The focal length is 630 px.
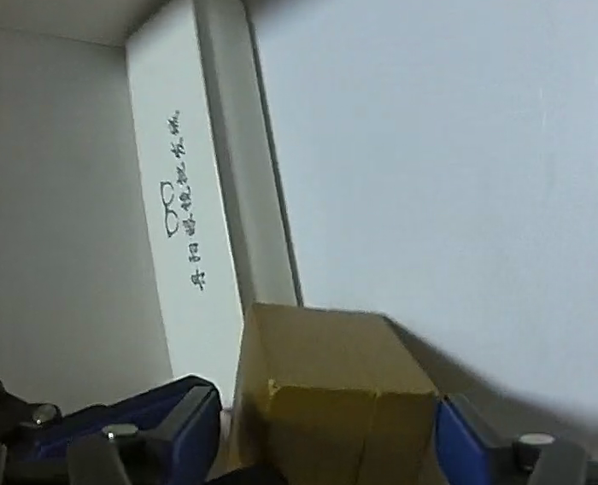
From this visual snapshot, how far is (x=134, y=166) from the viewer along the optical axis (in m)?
0.263

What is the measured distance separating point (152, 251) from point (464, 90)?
140 millimetres

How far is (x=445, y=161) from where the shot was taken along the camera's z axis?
19.0 centimetres

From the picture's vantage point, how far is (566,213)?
0.164 m

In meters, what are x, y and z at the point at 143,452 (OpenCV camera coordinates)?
(-0.026, 0.034, 0.099)

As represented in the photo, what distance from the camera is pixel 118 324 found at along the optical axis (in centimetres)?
24.1

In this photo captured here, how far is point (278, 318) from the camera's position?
0.176 m

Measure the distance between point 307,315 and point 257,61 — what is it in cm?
11.2

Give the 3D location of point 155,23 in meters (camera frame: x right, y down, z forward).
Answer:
(-0.058, -0.088, 0.243)

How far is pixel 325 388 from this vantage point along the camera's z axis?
0.434 feet

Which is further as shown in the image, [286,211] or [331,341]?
[286,211]

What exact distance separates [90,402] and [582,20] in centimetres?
20.7

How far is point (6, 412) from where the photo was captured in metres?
0.170

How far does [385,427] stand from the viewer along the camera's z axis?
13.6cm

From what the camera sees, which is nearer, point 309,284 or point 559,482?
point 559,482

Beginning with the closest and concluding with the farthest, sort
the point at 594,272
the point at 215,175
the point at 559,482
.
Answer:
the point at 559,482, the point at 594,272, the point at 215,175

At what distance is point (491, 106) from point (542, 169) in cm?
2.5

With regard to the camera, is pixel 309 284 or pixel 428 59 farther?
pixel 309 284

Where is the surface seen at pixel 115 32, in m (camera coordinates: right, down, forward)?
(-0.077, -0.088, 0.250)

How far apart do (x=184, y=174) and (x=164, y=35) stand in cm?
5.8

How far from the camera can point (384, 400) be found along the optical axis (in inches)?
5.26

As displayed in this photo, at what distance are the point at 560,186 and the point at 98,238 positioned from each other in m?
0.170

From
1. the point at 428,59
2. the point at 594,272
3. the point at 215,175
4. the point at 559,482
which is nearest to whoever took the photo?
the point at 559,482
